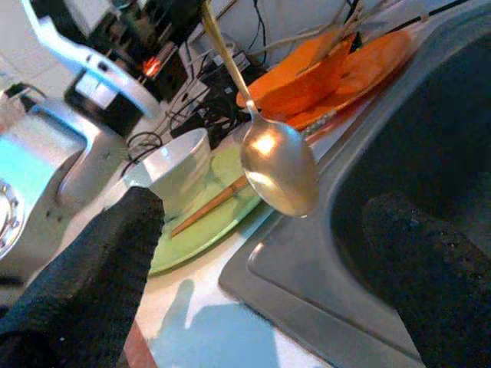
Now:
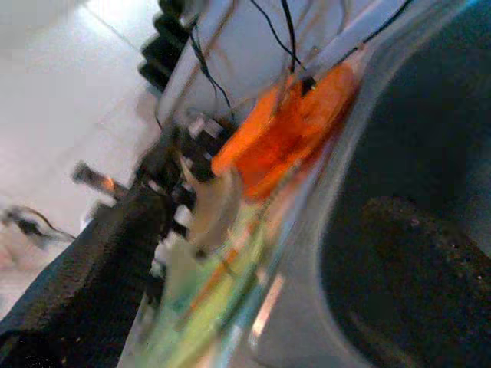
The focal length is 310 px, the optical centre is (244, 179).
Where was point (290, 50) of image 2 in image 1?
[350, 1]
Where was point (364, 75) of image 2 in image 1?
[421, 47]
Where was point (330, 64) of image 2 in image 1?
[384, 29]
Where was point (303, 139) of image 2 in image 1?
[336, 95]
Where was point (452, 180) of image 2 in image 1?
[466, 175]
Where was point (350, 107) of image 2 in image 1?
[397, 76]
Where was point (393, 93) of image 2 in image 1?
[446, 74]
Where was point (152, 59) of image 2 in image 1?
out of view
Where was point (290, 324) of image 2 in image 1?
[292, 250]
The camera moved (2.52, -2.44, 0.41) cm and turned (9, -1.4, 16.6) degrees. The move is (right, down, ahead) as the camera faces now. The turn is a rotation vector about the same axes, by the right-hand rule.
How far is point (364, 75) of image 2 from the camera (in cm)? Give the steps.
In image 1: (421, 47)
Lens distortion: small
With the camera's turn undone = (421, 47) rotated by (-9, 1.4, -16.6) degrees = (383, 57)
Parallax in x = 383 - 364 = 19 px
Pixels from centre = 383 - 244 = 139 px
Depth = (focal length · move right - pixels from centre · move ahead) / parallax = (310 · 2.52 - 139 · 0.41) / 19 = (781.2 - 56.99) / 19 = 724.21 / 19 = 38.1 cm
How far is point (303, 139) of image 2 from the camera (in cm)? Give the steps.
In image 1: (336, 95)
Lens distortion: small
With the camera's turn undone = (336, 95) rotated by (-9, 1.4, -16.6) degrees = (321, 122)
Parallax in x = 321 - 303 = 18 px
Pixels from centre = 321 - 244 = 77 px
Depth = (focal length · move right - pixels from centre · move ahead) / parallax = (310 · 2.52 - 77 · 0.41) / 18 = (781.2 - 31.57) / 18 = 749.63 / 18 = 41.6 cm
